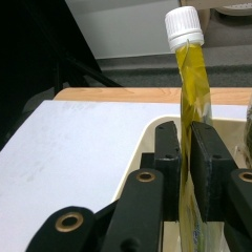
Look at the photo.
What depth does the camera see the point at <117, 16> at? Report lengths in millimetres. 1390 millimetres
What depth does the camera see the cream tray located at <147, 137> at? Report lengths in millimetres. 247 millimetres
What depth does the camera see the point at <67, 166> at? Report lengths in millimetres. 389 millimetres
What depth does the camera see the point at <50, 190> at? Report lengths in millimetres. 371 millimetres
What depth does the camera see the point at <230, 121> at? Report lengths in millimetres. 210 millimetres
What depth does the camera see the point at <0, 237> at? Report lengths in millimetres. 350 millimetres
